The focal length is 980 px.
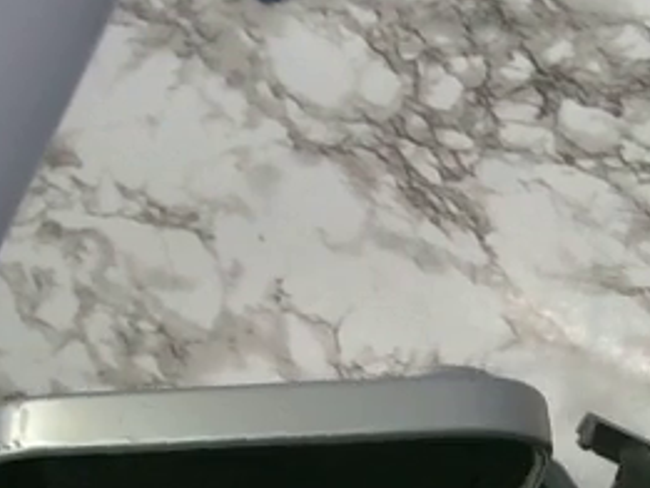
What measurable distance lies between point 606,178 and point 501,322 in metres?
0.091

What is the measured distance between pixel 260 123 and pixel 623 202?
24.5cm

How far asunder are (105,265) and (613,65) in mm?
352

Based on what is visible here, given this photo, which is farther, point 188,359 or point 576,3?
point 188,359

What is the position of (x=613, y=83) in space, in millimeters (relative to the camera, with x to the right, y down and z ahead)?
(150, -83, 512)

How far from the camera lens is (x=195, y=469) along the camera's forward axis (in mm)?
118

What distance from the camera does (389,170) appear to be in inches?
22.47

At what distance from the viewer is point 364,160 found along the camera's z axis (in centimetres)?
58.1

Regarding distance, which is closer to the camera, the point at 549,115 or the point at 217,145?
the point at 549,115

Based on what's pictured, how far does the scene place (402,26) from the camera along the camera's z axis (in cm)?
59.6

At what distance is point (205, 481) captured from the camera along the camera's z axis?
12.1 cm

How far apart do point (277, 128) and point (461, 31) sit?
0.424 feet

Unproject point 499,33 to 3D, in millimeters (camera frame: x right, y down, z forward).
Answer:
(98, -117, 559)

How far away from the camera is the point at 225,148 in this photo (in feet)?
2.108

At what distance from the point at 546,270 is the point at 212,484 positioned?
399 millimetres

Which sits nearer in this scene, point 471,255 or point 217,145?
point 471,255

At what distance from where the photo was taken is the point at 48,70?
766mm

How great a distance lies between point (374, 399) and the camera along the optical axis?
0.111 m

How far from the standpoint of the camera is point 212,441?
0.111 meters

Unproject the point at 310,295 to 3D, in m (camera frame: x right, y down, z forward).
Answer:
(-0.008, 0.031, 0.574)

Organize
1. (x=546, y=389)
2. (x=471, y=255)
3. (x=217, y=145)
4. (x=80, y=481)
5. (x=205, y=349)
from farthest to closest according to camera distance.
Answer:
(x=217, y=145), (x=205, y=349), (x=471, y=255), (x=546, y=389), (x=80, y=481)

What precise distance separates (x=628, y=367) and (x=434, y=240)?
0.131m

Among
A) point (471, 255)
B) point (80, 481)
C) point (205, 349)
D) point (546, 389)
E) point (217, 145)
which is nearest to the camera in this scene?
point (80, 481)
